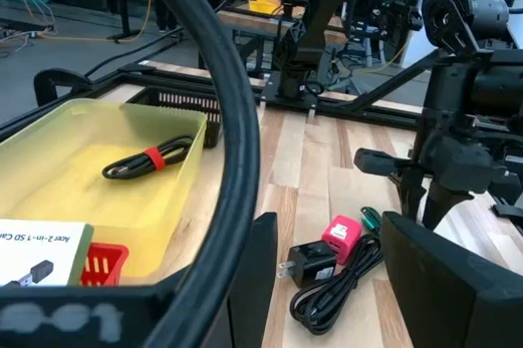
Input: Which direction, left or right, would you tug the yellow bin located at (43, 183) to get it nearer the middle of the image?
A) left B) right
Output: B
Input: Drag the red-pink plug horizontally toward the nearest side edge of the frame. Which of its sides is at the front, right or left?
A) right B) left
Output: A
